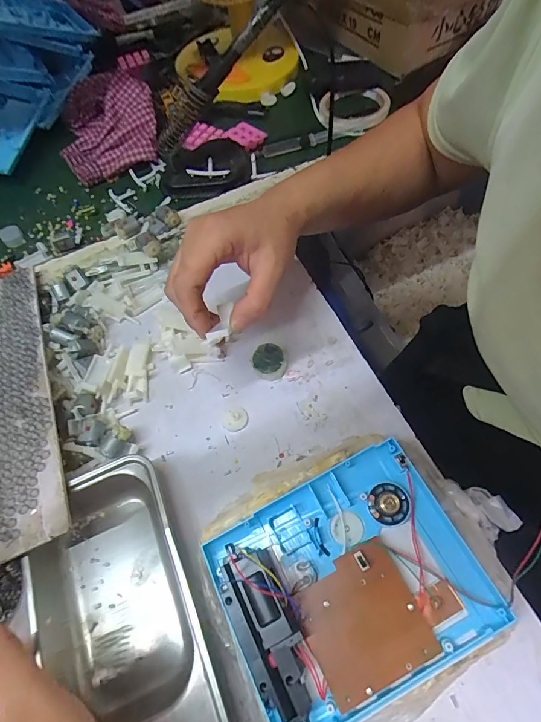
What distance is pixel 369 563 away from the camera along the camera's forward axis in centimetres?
27.1

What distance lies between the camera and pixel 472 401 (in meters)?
0.393

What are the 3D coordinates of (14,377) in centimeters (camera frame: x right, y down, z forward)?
(-23.2, 1.5, 36.3)

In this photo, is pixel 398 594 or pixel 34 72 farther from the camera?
pixel 34 72

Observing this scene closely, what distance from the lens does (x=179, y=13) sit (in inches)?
34.93

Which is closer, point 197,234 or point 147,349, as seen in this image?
point 197,234

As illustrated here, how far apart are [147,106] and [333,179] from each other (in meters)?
0.356

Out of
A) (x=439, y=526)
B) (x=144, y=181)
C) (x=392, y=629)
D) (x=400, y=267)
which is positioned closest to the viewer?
(x=392, y=629)

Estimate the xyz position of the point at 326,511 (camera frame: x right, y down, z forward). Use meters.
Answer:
(0.042, 0.111, 0.297)

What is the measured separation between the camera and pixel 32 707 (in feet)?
0.612

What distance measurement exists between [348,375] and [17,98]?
0.636m

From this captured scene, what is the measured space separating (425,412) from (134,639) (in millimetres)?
332

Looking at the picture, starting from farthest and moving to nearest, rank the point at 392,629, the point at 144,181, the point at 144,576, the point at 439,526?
the point at 144,181 > the point at 144,576 > the point at 439,526 > the point at 392,629

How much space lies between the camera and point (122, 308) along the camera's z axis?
430 millimetres

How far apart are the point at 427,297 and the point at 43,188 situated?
858 millimetres

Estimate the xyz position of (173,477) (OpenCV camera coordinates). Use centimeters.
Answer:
(-8.6, 10.3, 35.5)

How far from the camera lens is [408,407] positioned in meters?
0.439

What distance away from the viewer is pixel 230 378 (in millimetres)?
394

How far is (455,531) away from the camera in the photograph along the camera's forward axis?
0.279m

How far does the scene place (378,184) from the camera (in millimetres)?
367

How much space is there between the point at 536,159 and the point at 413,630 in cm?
28.5

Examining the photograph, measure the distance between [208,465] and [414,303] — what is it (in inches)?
32.26

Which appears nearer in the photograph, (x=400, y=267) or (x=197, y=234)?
(x=197, y=234)
